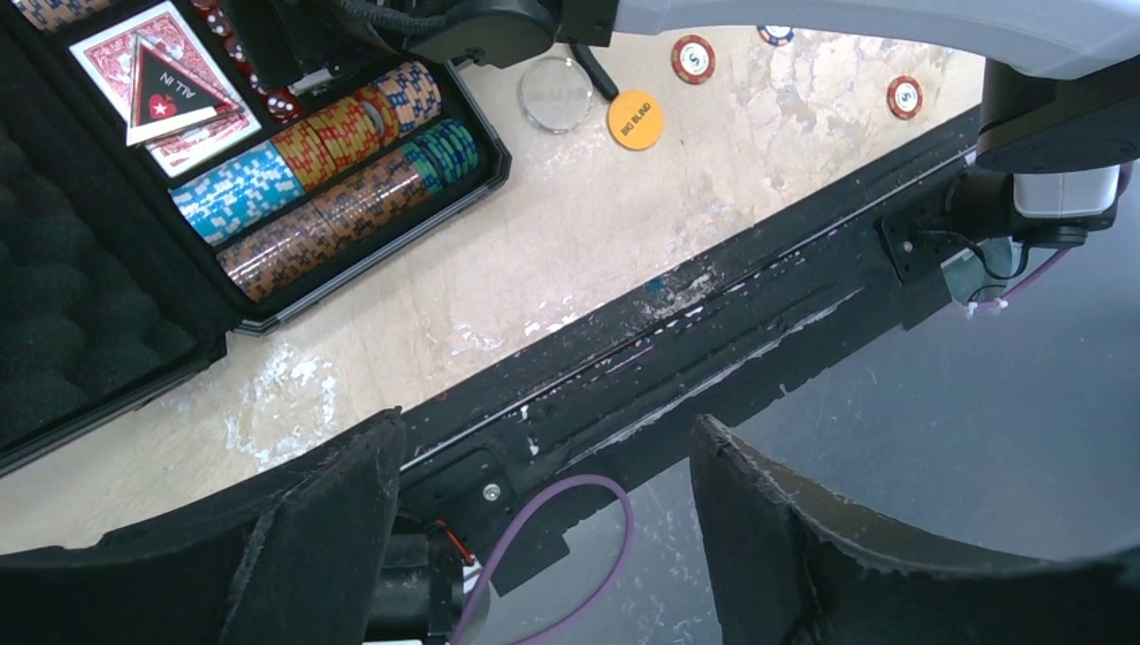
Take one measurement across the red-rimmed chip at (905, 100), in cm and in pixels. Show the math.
True size: about 4.1 cm
Edges: (905, 75), (905, 118)
Apparent size = 118 - 75 = 43 px
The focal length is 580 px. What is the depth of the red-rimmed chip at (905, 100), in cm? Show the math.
Depth = focal length * true size / apparent size = 580 * 4.1 / 43 = 55.3 cm
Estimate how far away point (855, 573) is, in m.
0.062
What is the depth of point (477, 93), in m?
0.440
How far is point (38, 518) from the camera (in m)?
0.377
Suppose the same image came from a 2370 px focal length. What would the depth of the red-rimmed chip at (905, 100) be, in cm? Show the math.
Depth = focal length * true size / apparent size = 2370 * 4.1 / 43 = 226.0 cm
